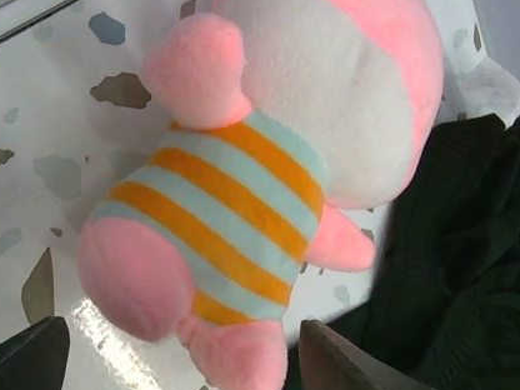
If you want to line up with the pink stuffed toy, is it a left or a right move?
right

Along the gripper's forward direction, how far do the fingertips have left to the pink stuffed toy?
6.5cm

